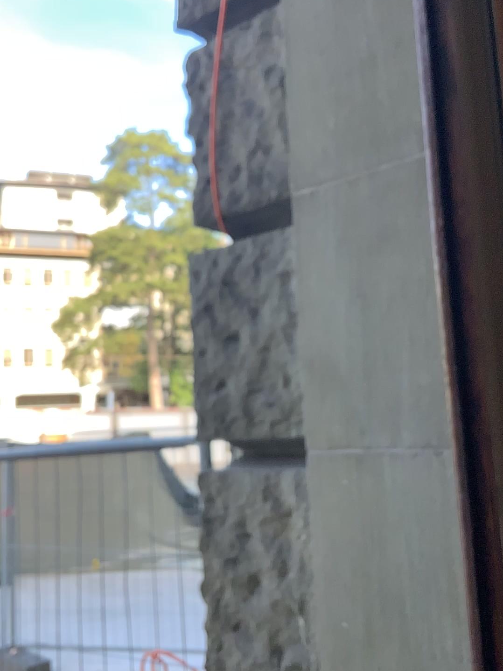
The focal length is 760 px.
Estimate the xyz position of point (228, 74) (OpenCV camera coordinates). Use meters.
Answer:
(-0.05, -0.61, 1.76)

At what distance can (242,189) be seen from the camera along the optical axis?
1.71 m

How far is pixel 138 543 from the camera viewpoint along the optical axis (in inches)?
89.4

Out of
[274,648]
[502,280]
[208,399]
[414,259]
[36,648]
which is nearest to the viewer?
[502,280]

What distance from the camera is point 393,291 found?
1.34 meters

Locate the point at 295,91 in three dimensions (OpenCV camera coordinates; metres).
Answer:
(0.09, -0.50, 1.53)

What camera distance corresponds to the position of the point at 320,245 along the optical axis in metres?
1.46

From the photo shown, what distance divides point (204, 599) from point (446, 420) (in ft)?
2.53

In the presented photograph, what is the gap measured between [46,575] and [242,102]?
1624mm

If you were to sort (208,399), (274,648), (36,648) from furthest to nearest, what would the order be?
(36,648) → (208,399) → (274,648)

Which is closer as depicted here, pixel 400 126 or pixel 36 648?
pixel 400 126

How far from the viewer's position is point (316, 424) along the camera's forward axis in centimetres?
144

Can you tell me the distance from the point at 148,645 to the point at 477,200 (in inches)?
65.9

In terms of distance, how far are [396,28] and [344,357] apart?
612 millimetres

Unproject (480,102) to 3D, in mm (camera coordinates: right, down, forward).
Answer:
(337, -342, 1107)

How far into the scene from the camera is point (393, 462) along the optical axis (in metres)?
1.32

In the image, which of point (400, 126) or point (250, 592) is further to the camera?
point (250, 592)

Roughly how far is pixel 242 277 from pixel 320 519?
1.80 feet

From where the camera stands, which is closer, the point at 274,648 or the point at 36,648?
the point at 274,648

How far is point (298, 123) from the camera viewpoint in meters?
1.52

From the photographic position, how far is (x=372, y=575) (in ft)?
4.39

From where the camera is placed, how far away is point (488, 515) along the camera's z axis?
3.25ft

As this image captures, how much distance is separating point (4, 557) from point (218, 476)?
1.21 metres
